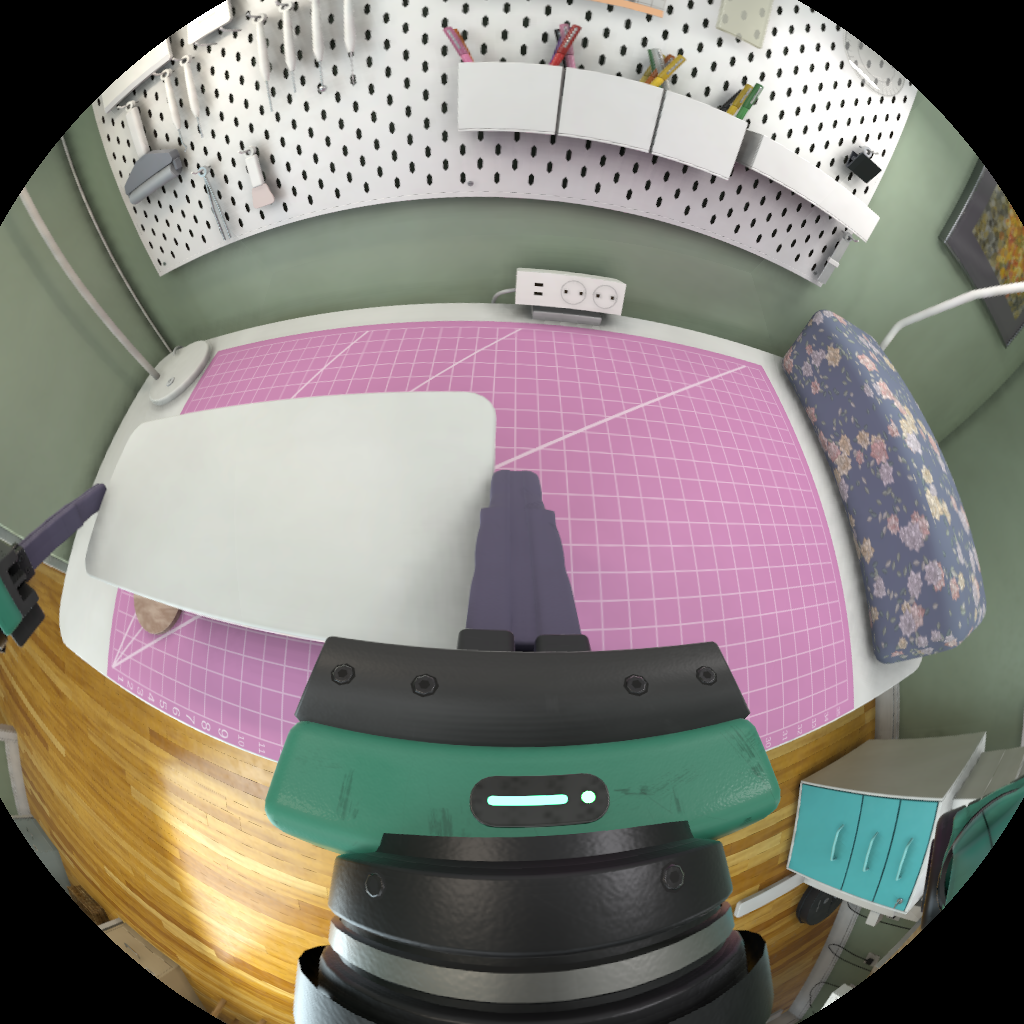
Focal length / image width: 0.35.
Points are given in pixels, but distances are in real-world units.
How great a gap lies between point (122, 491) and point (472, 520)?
27.7 centimetres

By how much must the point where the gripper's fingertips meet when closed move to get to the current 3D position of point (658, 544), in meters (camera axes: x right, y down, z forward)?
(0.138, 0.043, 0.148)

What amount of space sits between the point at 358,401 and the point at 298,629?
0.415 ft

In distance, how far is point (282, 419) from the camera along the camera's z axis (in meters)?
0.176

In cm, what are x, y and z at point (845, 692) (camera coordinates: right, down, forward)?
(39.8, 21.6, 24.6)

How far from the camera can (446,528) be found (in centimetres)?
15.4

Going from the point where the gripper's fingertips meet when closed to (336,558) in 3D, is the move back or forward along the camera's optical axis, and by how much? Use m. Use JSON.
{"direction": "back", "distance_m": 0.023}

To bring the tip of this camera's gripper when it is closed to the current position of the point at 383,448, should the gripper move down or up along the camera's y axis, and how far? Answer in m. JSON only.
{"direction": "up", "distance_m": 0.020}

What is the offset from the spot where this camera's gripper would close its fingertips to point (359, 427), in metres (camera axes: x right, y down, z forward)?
(-0.084, -0.033, 0.007)

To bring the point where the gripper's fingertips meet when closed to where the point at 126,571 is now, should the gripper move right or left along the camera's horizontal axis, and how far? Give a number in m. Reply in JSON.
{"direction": "left", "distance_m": 0.249}

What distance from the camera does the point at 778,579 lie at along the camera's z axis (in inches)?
12.00

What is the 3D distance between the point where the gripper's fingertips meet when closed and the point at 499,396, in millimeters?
242

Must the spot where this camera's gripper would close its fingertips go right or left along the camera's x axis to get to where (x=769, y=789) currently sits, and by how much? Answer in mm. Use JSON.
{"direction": "right", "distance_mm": 39}

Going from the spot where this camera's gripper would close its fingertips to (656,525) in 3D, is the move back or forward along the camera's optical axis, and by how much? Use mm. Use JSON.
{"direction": "forward", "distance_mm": 156}

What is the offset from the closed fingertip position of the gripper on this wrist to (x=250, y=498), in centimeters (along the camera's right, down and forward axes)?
(-14.2, 0.5, -1.4)

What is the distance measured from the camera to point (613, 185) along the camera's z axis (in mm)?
293

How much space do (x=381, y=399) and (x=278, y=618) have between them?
0.419ft

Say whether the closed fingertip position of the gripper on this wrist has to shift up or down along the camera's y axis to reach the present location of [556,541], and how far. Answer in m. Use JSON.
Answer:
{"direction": "down", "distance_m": 0.022}

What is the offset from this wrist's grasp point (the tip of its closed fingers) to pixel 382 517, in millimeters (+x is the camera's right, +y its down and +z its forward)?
(-60, 15, -14)

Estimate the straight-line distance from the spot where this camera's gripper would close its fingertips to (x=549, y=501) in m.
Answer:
0.164
